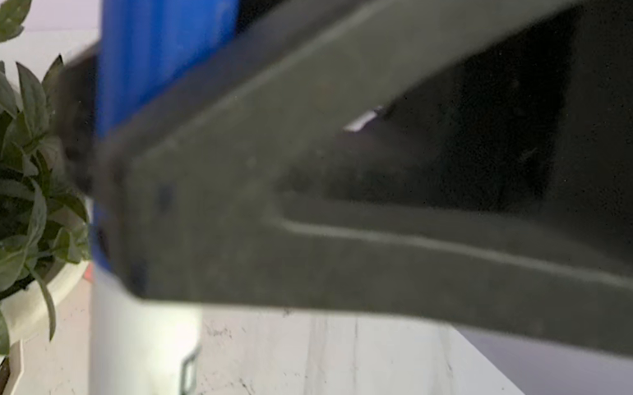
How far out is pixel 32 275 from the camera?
0.186 meters

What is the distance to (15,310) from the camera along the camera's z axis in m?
0.177

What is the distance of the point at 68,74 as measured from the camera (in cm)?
5.8

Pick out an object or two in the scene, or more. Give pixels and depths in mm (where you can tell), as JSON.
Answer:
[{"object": "blue pen cap", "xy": [164, 19], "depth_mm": 48}, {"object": "white pen", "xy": [143, 343]}]

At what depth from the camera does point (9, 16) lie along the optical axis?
15.7cm
